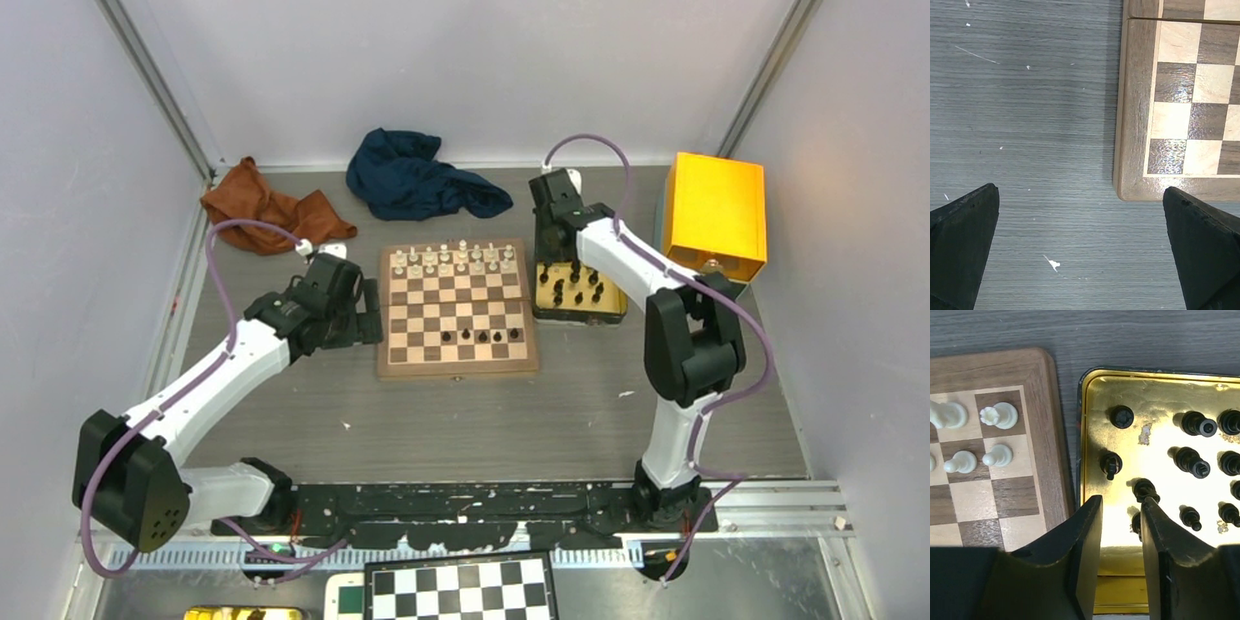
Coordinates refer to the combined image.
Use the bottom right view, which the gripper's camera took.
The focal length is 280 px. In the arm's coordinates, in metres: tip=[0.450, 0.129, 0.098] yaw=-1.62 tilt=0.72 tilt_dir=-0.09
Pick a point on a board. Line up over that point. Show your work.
Board: pixel (1049, 426)
Where the gripper would land: (1117, 475)
Offset right in the image: about -0.048 m
Offset up in the image: about 0.039 m
Image right, in the arm's axes = (cos(yaw), sin(yaw)) = (cos(-1.62), sin(-1.62)) = (-0.049, -0.999)
Image up, in the arm's axes = (-sin(yaw), cos(yaw)) = (0.999, -0.049)
Move = offset right * image right + offset up * image up = -0.048 * (-0.049, -0.999) + 0.039 * (0.999, -0.049) = (0.041, 0.046) m
Target = tip + move = (0.450, 0.129) + (0.041, 0.046) = (0.491, 0.175) m
Distance to move = sqrt(0.041^2 + 0.046^2) = 0.062 m
Lined up to begin with (within 0.02 m)? 0.062 >= 0.02, so no
